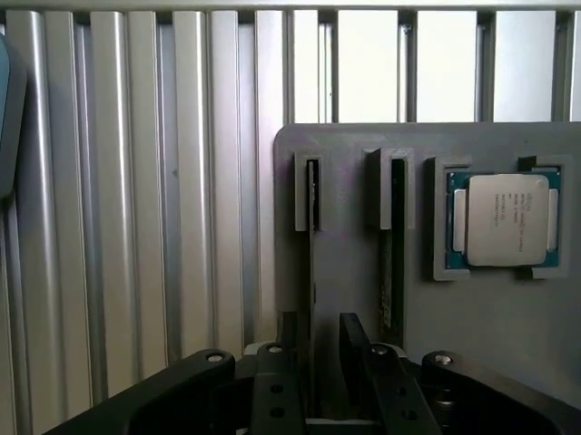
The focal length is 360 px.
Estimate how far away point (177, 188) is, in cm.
18.3
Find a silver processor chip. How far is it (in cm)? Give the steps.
Position in the image: (507, 210)
Endpoints: (507, 174), (507, 265)
Size in pixels = 265 - 174 = 91 px
Physical size ≈ 4.2 cm
Depth = focal length · physical size / size in pixels = 360 · 4.2 / 91 = 16.6 cm
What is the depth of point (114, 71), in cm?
17.7
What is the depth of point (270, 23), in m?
0.18
